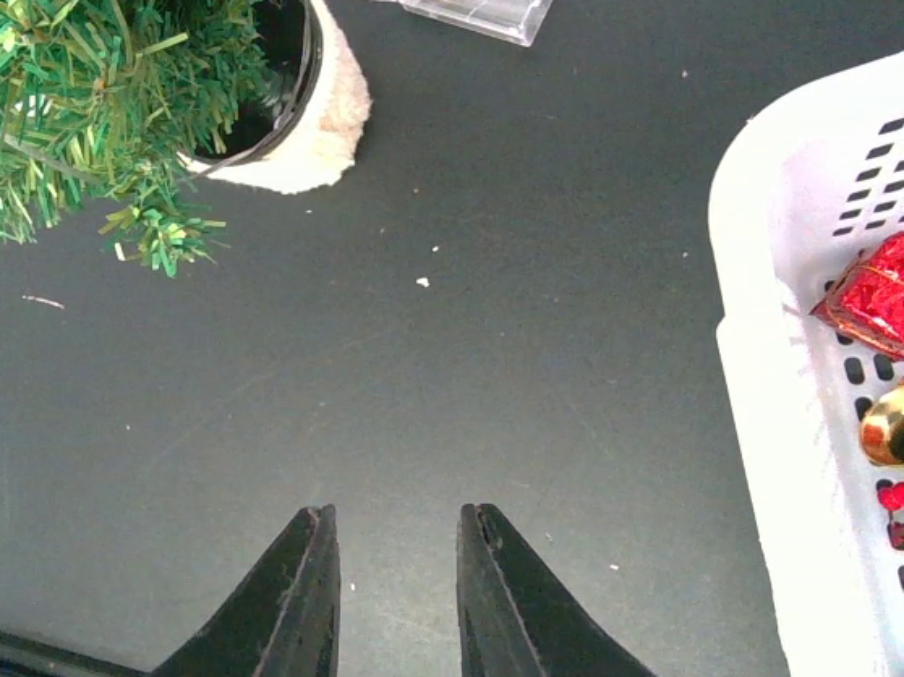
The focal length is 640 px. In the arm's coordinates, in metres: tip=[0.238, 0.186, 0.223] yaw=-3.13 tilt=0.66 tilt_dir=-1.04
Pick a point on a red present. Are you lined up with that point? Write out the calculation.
Red present: pixel (862, 306)
Spot straight below the gripper: (564, 437)
Gap right in the image ~ 0.108 m
Gap up in the image ~ 0.050 m
Image right, in the arm's axes = (cos(yaw), sin(yaw)) = (cos(-3.13), sin(-3.13)) = (-1.000, -0.012)
Image up, in the arm's axes = (-sin(yaw), cos(yaw)) = (0.012, -1.000)
Move = gap right * image right + gap up * image up = 0.108 * (-1.000, -0.012) + 0.050 * (0.012, -1.000) = (-0.107, -0.051) m
New position = tip + move = (0.238, 0.186) + (-0.107, -0.051) = (0.131, 0.135) m
Length of the move = sqrt((-0.107)**2 + (-0.051)**2) = 0.119 m
Lined up (within 0.02 m)? 0.119 >= 0.02, so no
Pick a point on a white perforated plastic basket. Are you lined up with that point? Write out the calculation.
White perforated plastic basket: pixel (809, 182)
Spot straight below the gripper: (564, 437)
Gap right in the image ~ 0.087 m
Gap up in the image ~ 0.086 m
Image right, in the arm's axes = (cos(yaw), sin(yaw)) = (cos(-3.13), sin(-3.13)) = (-1.000, -0.012)
Image up, in the arm's axes = (-sin(yaw), cos(yaw)) = (0.012, -1.000)
Move = gap right * image right + gap up * image up = 0.087 * (-1.000, -0.012) + 0.086 * (0.012, -1.000) = (-0.086, -0.087) m
New position = tip + move = (0.238, 0.186) + (-0.086, -0.087) = (0.152, 0.099) m
Length of the move = sqrt((-0.086)**2 + (-0.087)**2) = 0.122 m
Lined up (within 0.02 m)? 0.122 >= 0.02, so no
